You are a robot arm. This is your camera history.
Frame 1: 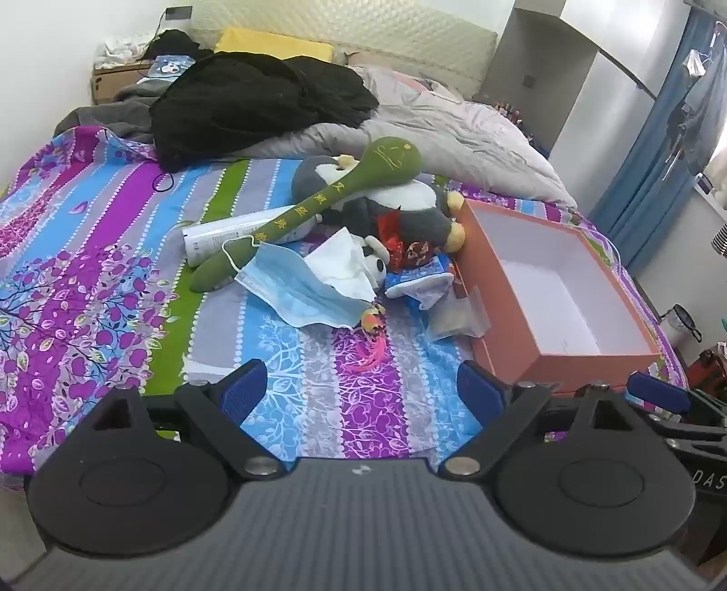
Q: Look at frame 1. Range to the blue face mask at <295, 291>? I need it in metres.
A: Maybe 0.464 meters.
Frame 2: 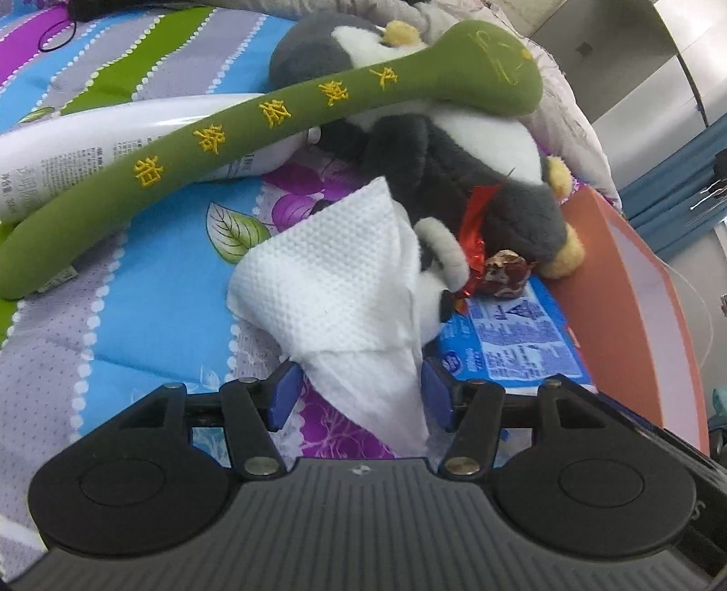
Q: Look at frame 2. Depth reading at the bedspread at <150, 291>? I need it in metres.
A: Approximately 0.161 meters.
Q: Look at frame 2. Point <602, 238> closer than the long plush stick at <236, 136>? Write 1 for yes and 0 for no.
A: 0
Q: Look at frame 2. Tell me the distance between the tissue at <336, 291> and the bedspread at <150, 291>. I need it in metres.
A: About 0.104 meters.
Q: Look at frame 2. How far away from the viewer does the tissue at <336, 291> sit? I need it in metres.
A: 0.163 meters from the camera.
